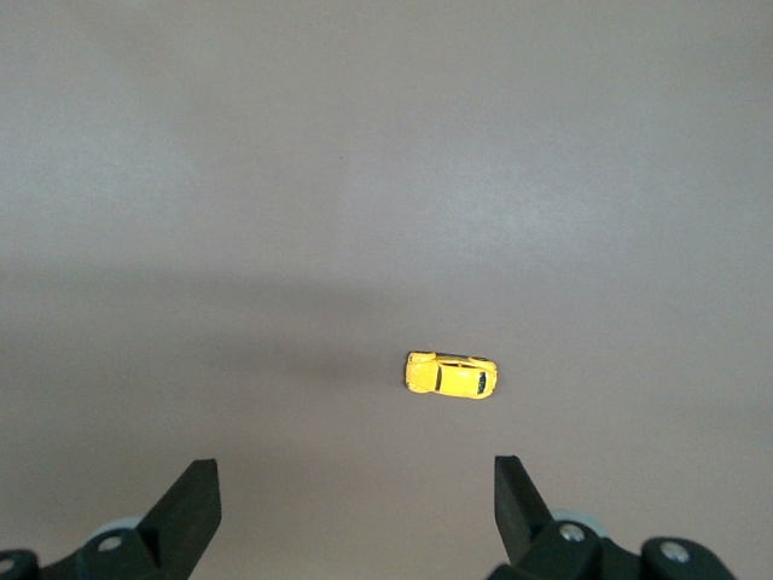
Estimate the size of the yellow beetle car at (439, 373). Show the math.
True span ≈ 10.6 cm
Endpoints: (405, 370), (495, 379)
Span in pixels = √((495 − 405)² + (379 − 370)²) = 90 px
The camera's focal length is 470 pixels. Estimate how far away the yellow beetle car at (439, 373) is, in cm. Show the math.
Depth = focal length × true span ÷ span in pixels = 470 × 10.6 ÷ 90 = 55.4 cm
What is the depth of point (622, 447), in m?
0.57
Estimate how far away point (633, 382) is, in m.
0.56
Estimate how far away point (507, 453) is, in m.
0.58
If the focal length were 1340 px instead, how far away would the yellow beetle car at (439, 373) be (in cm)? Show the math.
Depth = focal length × true span ÷ span in pixels = 1340 × 10.6 ÷ 90 = 157.8 cm
